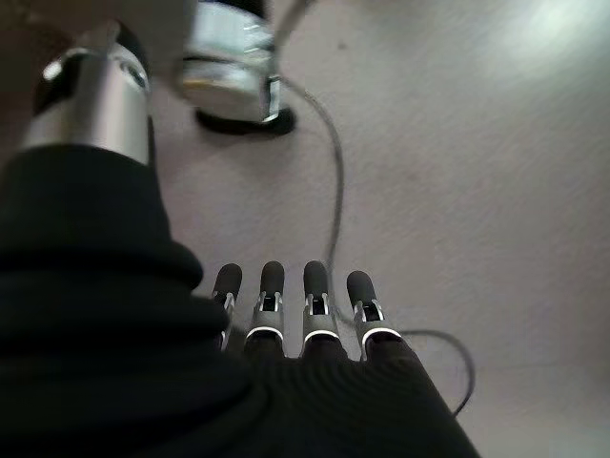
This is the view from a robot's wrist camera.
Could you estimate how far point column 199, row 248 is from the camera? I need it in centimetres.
60.6 centimetres.
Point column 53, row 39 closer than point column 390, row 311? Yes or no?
Yes.
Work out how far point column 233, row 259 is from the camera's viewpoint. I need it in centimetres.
61.9 centimetres.
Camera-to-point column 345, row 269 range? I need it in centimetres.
64.8 centimetres.
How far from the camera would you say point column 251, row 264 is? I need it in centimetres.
62.9 centimetres.
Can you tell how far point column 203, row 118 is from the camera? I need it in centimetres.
58.6 centimetres.
